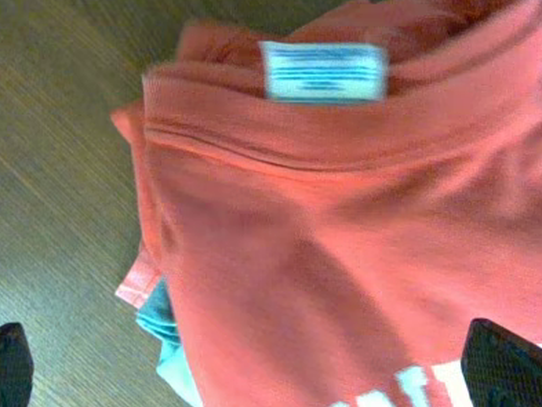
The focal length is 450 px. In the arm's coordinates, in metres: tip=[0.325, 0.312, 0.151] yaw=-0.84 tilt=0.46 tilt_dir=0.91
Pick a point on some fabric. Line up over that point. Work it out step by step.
Fabric: pixel (362, 225)
Going straight down, the gripper lands at: (267, 267)
Error right in the image ≈ 0.039 m
Error up in the image ≈ 0.018 m
Image right, in the arm's axes = (cos(yaw), sin(yaw)) = (cos(-0.84), sin(-0.84)) = (0.667, -0.745)
Image up, in the arm's axes = (-sin(yaw), cos(yaw)) = (0.745, 0.667)
Move = error right × image right + error up × image up = 0.039 × (0.667, -0.745) + 0.018 × (0.745, 0.667) = (0.039, -0.017) m
New position = tip + move = (0.325, 0.312) + (0.039, -0.017) = (0.364, 0.295) m
Distance to move = √(0.039² + (-0.017)²) = 0.043 m
Lined up before the move (within 0.02 m)? 0.043 ≥ 0.02, so no
